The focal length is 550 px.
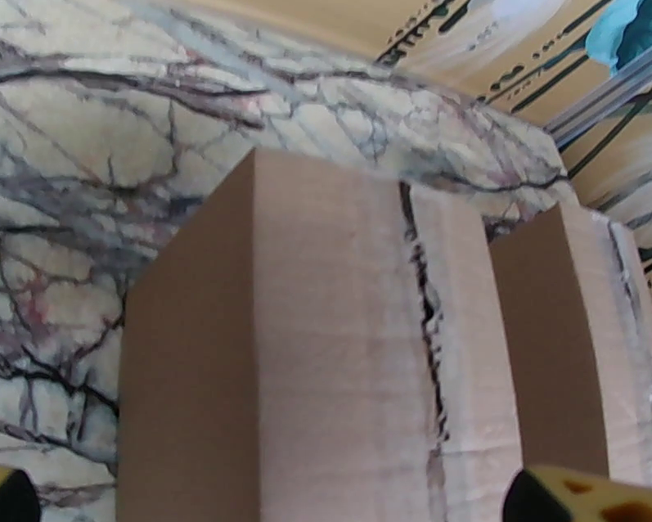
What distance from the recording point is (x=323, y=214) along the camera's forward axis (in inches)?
7.82

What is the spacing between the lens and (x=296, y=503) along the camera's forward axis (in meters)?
0.151

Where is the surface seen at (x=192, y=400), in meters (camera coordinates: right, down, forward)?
(-0.050, 0.053, 0.199)

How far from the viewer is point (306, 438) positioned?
0.530ft

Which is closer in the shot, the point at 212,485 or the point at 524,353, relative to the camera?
the point at 212,485

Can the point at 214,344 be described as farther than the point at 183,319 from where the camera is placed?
No

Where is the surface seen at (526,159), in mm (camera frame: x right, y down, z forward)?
(289, -142, 734)

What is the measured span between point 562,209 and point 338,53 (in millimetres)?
319

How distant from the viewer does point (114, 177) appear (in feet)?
1.125

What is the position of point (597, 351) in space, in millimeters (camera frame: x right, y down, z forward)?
(173, 58, 309)

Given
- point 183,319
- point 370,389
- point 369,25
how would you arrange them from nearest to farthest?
point 370,389 < point 183,319 < point 369,25

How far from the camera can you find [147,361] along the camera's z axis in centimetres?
25.4

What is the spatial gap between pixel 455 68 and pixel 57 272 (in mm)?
569

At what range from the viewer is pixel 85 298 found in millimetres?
301

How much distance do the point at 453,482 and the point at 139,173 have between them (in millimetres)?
284

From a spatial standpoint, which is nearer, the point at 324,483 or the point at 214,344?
the point at 324,483

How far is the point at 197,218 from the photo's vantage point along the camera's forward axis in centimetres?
23.2

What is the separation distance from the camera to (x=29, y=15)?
13.65 inches

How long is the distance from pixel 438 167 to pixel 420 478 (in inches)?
17.63

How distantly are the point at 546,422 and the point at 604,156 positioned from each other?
0.653 meters

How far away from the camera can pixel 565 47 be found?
0.672 meters

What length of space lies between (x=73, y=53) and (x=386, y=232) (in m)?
0.296

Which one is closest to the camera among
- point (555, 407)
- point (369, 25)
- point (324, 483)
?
point (324, 483)
